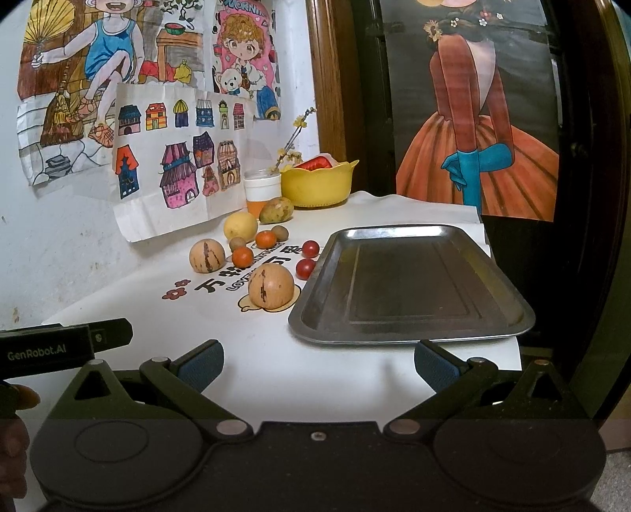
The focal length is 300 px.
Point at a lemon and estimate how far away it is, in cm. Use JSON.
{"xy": [241, 225], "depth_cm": 46.1}
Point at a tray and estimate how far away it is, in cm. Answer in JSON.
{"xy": [509, 315], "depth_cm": 21.3}
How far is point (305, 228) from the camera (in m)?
0.55
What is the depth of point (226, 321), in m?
0.27
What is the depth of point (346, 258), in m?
0.39
